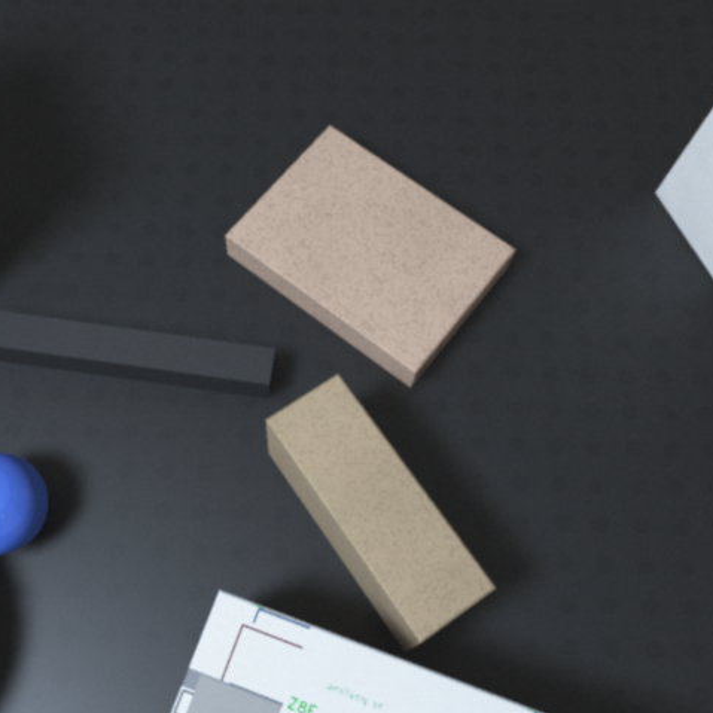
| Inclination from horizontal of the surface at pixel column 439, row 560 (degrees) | 0 |
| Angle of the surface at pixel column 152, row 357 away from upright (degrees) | 90 |
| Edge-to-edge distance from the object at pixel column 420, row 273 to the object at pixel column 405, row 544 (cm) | 3 |
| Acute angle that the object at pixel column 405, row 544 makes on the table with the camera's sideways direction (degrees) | 55 |
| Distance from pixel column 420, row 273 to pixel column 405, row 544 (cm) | 12 |
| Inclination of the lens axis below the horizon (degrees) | 68 |
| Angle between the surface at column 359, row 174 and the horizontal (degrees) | 0 |
